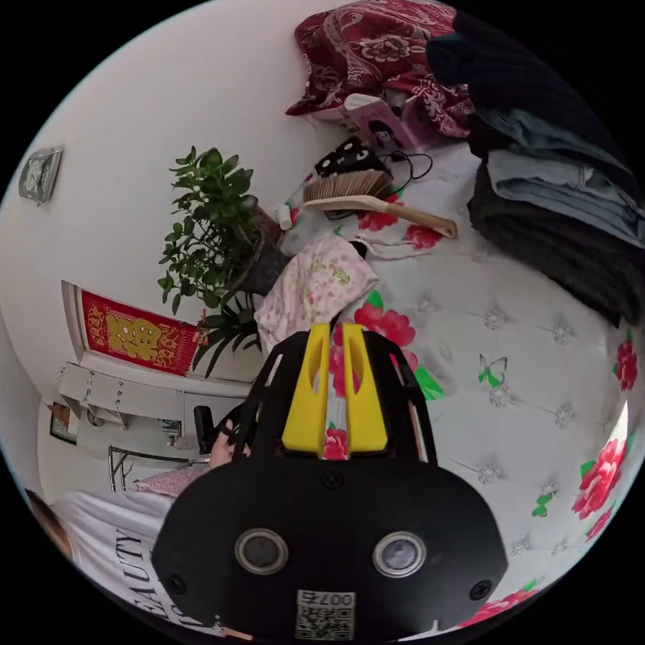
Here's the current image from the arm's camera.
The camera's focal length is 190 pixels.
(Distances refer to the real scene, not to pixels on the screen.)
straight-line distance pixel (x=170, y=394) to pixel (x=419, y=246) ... 1979 mm
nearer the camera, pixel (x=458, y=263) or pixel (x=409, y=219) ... pixel (x=458, y=263)
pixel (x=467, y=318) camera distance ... 230 mm
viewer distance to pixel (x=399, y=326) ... 299 mm
